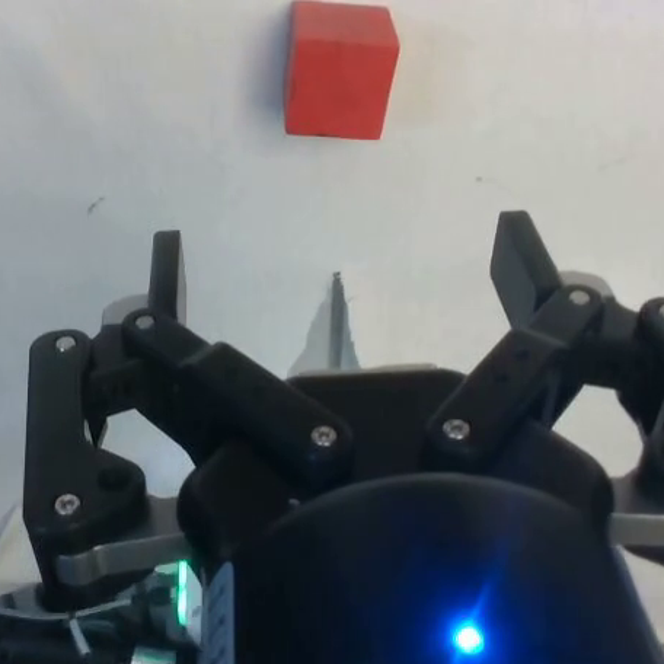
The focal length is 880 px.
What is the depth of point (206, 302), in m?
0.58
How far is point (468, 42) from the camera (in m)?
0.47
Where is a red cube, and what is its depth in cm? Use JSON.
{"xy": [341, 67], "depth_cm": 42.2}
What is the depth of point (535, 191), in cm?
52.2
